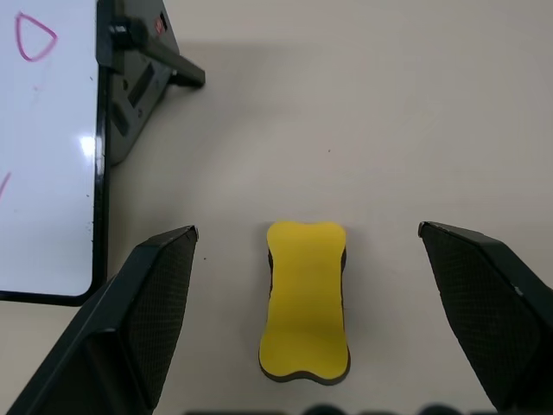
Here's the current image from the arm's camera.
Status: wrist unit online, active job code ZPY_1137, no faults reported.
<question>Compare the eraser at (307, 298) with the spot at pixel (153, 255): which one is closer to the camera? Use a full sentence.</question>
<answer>In the comparison between the eraser at (307, 298) and the spot at pixel (153, 255), the closer to the camera is the spot at pixel (153, 255).</answer>
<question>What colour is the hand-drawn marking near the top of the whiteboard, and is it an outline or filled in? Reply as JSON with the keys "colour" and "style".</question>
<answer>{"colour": "pink", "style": "outline"}</answer>
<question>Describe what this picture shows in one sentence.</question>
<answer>A yellow eraser with a dark underside lies on a pale surface between two black gripper fingers, with part of a black-framed whiteboard at the left.</answer>
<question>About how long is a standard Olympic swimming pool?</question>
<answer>A standard Olympic swimming pool is 50 metres long.</answer>
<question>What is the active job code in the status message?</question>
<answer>The active job code is ZPY_1137.</answer>
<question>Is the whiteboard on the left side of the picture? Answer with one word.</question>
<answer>Yes</answer>
